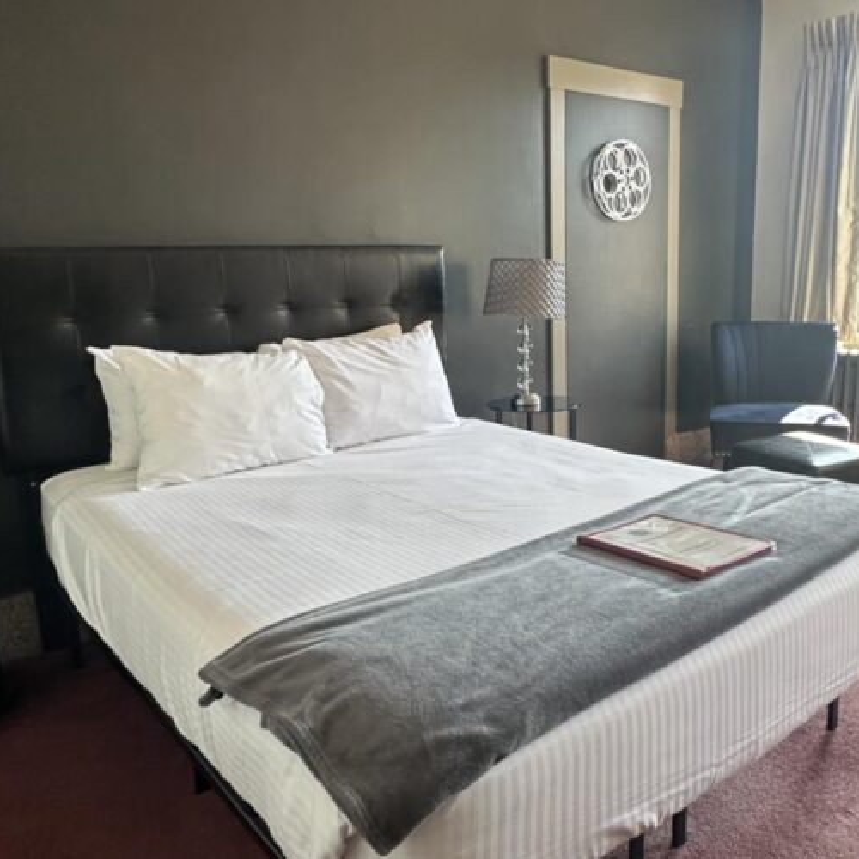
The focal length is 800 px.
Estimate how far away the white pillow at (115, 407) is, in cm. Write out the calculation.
Opposite edges: (105, 348), (129, 470)
True span ≈ 39.3 cm
Span in pixels = √((129 - 105)² + (470 - 348)²) = 124 px
Distance from the camera = focal length · true span / span in pixels = 800 · 39.3 / 124 = 253.5 cm
